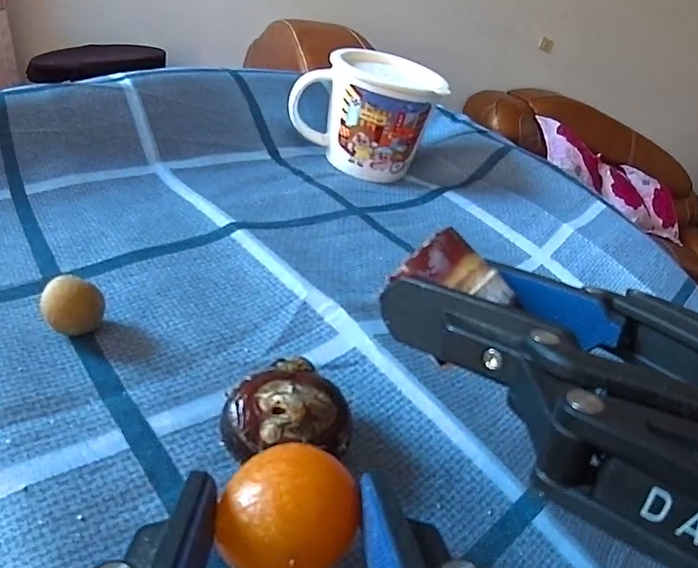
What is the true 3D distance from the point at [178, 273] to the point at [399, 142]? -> about 9.0 inches
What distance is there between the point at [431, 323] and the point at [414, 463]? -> about 2.8 inches
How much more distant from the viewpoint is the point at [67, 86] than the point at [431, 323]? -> about 7.0 inches
